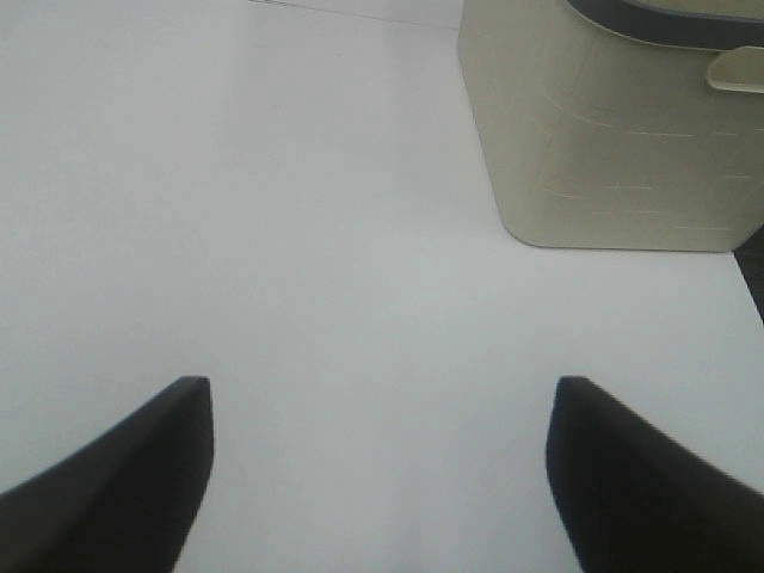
1. find the forward offset of the beige bin located at 609,130 from the fingertips along the gripper's pointing direction
28.0 centimeters
2. Before approaching the beige bin located at 609,130, how far must I move horizontally and vertically to be lined up?
right by 14.9 centimeters, then up by 1.7 centimeters
